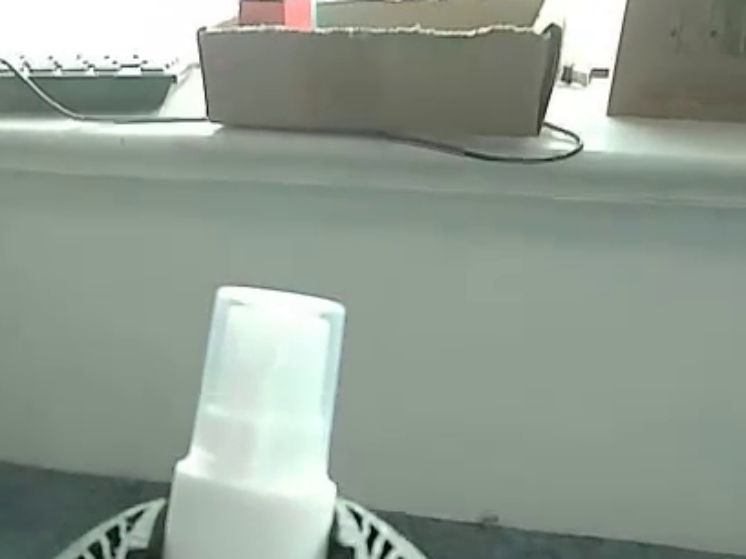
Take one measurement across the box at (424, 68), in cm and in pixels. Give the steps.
Actual size ≈ 17.8 cm
Edge pixels: (203, 78), (559, 63)
Size in the image = √((559 - 203)² + (78 - 63)²) = 356 px
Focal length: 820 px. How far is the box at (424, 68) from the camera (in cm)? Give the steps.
Depth = focal length × actual size / size in the image = 820 × 17.8 / 356 = 41.0 cm
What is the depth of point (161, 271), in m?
0.535
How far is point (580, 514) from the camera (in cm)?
54.8
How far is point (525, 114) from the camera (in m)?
0.388
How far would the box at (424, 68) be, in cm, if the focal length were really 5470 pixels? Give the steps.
Depth = focal length × actual size / size in the image = 5470 × 17.8 / 356 = 273.5 cm
